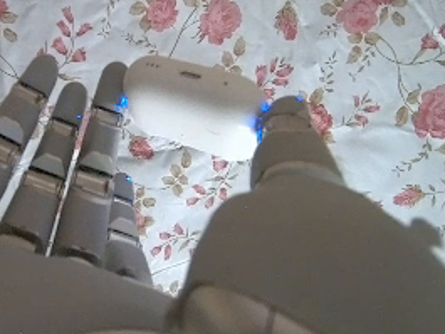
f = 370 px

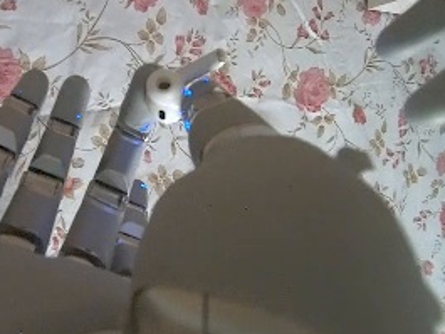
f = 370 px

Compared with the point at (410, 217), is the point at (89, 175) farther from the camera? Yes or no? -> no
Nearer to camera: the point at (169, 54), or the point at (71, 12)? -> the point at (71, 12)
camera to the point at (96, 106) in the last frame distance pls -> approx. 58.5 centimeters
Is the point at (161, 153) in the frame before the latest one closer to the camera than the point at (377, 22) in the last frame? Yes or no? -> yes
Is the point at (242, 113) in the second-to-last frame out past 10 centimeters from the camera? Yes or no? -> yes
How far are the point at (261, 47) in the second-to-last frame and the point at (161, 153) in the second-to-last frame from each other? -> approx. 21.2 centimeters
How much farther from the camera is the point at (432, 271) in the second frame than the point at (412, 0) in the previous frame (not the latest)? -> 36.0 centimeters
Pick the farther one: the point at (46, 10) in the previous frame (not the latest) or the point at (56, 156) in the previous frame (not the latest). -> the point at (46, 10) in the previous frame (not the latest)
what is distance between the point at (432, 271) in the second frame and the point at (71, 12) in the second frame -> approx. 94.8 centimeters
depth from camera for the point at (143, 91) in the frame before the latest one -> approx. 14.0 centimeters
